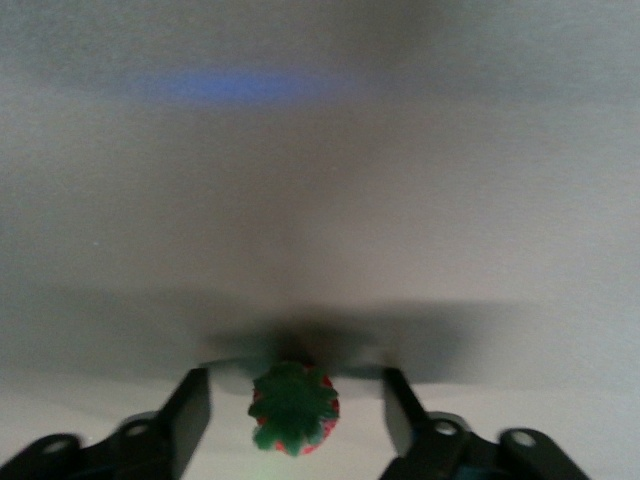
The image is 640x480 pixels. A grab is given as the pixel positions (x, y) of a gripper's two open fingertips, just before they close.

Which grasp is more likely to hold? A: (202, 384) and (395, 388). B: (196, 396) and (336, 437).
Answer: A

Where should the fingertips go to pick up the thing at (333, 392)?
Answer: [[217, 356], [370, 406]]

